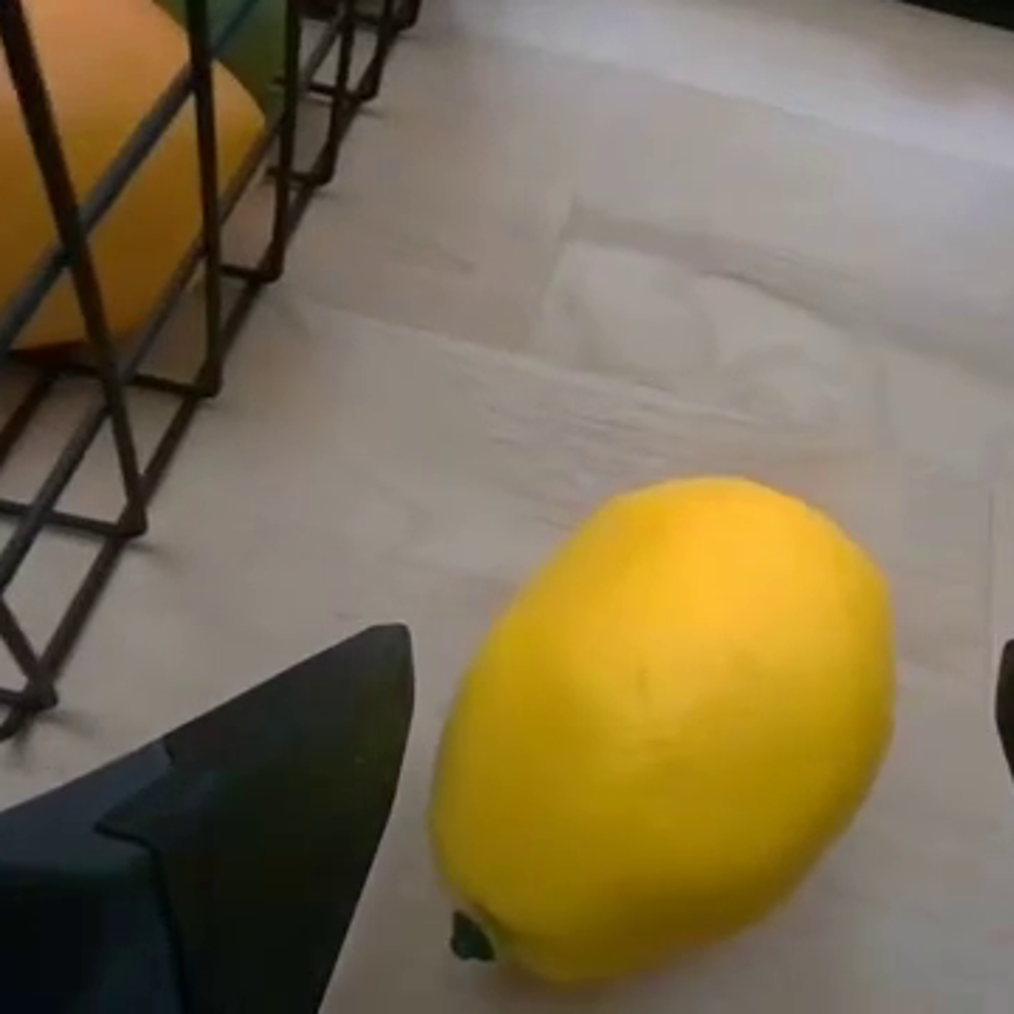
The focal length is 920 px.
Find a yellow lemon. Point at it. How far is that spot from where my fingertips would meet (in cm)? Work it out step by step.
Where the fingertips would meet: pixel (720, 670), depth ≈ 10.9 cm
Yellow lemon: pixel (666, 733), depth ≈ 9.4 cm
Ahead = object depth - fingertip depth = 9.4 - 10.9 = -1.5 cm
Right of the fingertips ≈ -0.7 cm
Down from the fingertips ≈ 0.4 cm
Straight-line distance = √(ahead² + right² + down²) = √((-1.5)² + (-0.7)² + 0.4²) = 1.7 cm
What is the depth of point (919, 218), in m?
0.209
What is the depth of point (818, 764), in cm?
9.9
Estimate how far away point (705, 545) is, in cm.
10.6
